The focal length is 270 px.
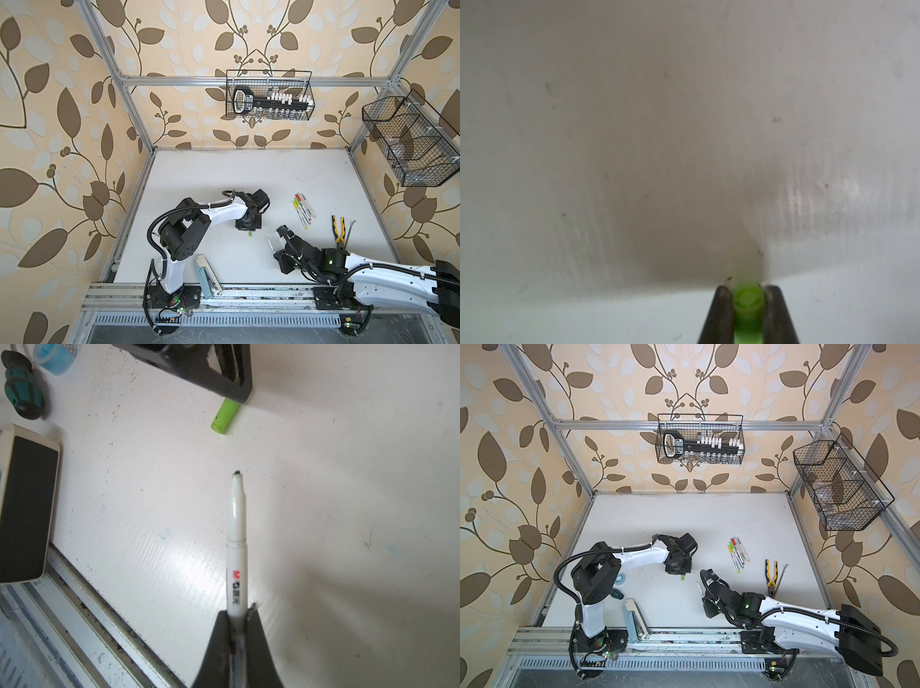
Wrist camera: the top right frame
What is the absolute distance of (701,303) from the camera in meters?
0.110

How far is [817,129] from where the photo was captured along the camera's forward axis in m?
0.076

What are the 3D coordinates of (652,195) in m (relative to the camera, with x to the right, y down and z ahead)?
(-0.011, 0.007, 0.091)

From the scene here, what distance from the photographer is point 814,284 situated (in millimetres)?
101

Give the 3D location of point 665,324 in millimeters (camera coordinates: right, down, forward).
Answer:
(-8, 56, 114)

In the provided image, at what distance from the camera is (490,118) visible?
85 millimetres

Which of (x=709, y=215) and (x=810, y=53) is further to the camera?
(x=709, y=215)

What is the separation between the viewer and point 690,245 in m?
0.099

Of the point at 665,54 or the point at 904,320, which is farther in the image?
the point at 904,320

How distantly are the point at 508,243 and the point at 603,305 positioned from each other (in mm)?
37

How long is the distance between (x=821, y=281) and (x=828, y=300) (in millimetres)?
10

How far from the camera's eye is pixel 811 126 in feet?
0.249

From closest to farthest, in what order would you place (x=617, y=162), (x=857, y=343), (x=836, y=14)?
(x=836, y=14)
(x=617, y=162)
(x=857, y=343)

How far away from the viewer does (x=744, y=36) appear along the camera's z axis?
0.069 meters

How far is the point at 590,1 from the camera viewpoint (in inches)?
2.79

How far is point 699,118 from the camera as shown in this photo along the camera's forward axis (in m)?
0.079

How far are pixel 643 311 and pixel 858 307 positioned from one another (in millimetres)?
86

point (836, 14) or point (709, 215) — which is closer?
point (836, 14)

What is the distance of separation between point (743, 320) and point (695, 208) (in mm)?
38

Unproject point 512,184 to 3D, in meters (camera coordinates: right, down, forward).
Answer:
(-0.050, 0.003, 0.093)

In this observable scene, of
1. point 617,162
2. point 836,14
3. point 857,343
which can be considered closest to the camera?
point 836,14

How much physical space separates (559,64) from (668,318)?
0.091 metres
